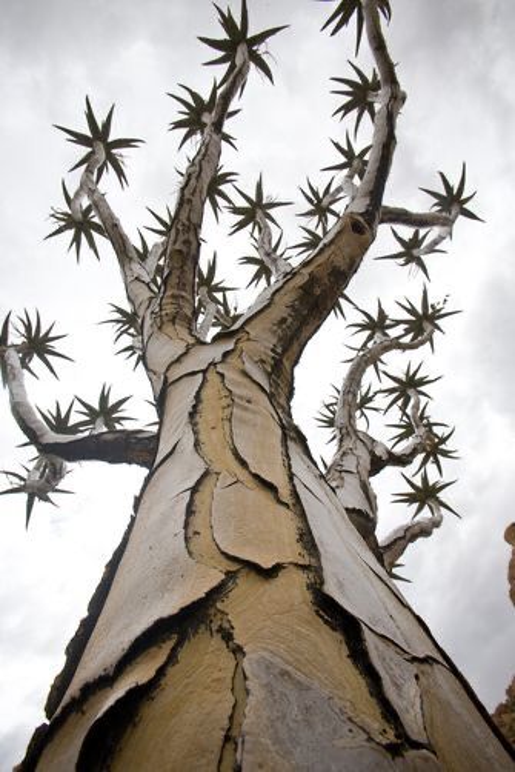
which one is more distant the upper branch at (192,212) or the flaking bark strip at (86,626)
=> upper branch
